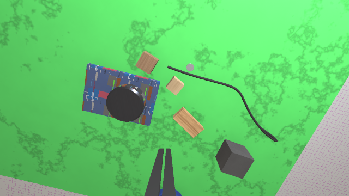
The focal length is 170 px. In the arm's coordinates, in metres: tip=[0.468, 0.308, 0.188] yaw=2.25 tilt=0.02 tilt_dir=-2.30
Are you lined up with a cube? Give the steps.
Cube: at (146, 62)
Going straight down, the gripper lands at: (170, 90)
Error right in the image ≈ -0.051 m
Error up in the image ≈ 0.072 m
Image right, in the arm's axes = (cos(yaw), sin(yaw)) = (cos(2.25), sin(2.25)) = (-0.628, 0.778)
Image up, in the arm's axes = (-sin(yaw), cos(yaw)) = (-0.778, -0.628)
Move = error right * image right + error up * image up = -0.051 * (-0.628, 0.778) + 0.072 * (-0.778, -0.628) = (-0.024, -0.085) m
Goal = tip + move = (0.468, 0.308) + (-0.024, -0.085) = (0.444, 0.223) m
Distance to move = sqrt((-0.024)^2 + (-0.085)^2) = 0.088 m
Lined up (within 0.02 m)? 0.088 >= 0.02, so no
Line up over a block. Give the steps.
Block: at (175, 85)
Going straight down, the gripper lands at: (170, 90)
Error right in the image ≈ 0.011 m
Error up in the image ≈ 0.020 m
Image right, in the arm's axes = (cos(yaw), sin(yaw)) = (cos(2.25), sin(2.25)) = (-0.628, 0.778)
Image up, in the arm's axes = (-sin(yaw), cos(yaw)) = (-0.778, -0.628)
Move = error right * image right + error up * image up = 0.011 * (-0.628, 0.778) + 0.020 * (-0.778, -0.628) = (-0.022, -0.004) m
Goal = tip + move = (0.468, 0.308) + (-0.022, -0.004) = (0.446, 0.304) m
Distance to move = sqrt((-0.022)^2 + (-0.004)^2) = 0.022 m
Lined up before the move (within 0.02 m)? 0.022 >= 0.02, so no
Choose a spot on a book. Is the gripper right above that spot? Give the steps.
Book: at (110, 80)
Going straight down, the gripper lands at: (170, 90)
Error right in the image ≈ -0.142 m
Error up in the image ≈ 0.027 m
Image right, in the arm's axes = (cos(yaw), sin(yaw)) = (cos(2.25), sin(2.25)) = (-0.628, 0.778)
Image up, in the arm's axes = (-sin(yaw), cos(yaw)) = (-0.778, -0.628)
Move = error right * image right + error up * image up = -0.142 * (-0.628, 0.778) + 0.027 * (-0.778, -0.628) = (0.068, -0.127) m
Goal = tip + move = (0.468, 0.308) + (0.068, -0.127) = (0.536, 0.181) m
Distance to move = sqrt(0.068^2 + (-0.127)^2) = 0.144 m
Lined up (within 0.02 m)? 0.144 >= 0.02, so no
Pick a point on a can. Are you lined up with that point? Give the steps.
Can: at (126, 102)
Going straight down, the gripper lands at: (170, 90)
Error right in the image ≈ -0.099 m
Error up in the image ≈ -0.015 m
Image right, in the arm's axes = (cos(yaw), sin(yaw)) = (cos(2.25), sin(2.25)) = (-0.628, 0.778)
Image up, in the arm's axes = (-sin(yaw), cos(yaw)) = (-0.778, -0.628)
Move = error right * image right + error up * image up = -0.099 * (-0.628, 0.778) + (-0.015) * (-0.778, -0.628) = (0.074, -0.068) m
Goal = tip + move = (0.468, 0.308) + (0.074, -0.068) = (0.542, 0.240) m
Distance to move = sqrt(0.074^2 + (-0.068)^2) = 0.100 m
Lined up (within 0.02 m)? 0.100 >= 0.02, so no
